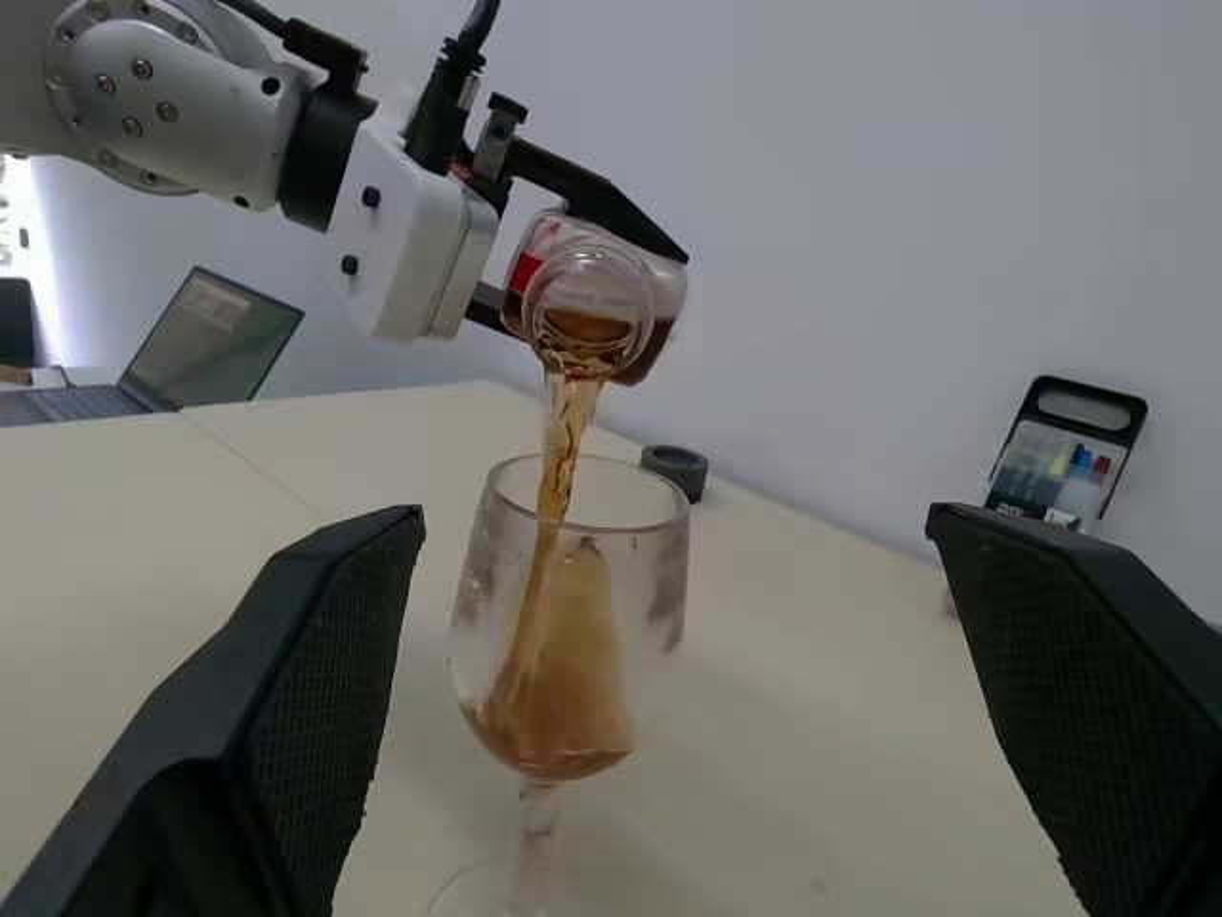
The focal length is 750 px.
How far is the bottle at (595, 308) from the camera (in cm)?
24.9
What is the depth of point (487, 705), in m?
0.224
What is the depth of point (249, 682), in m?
0.062
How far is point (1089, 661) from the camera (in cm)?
7.1
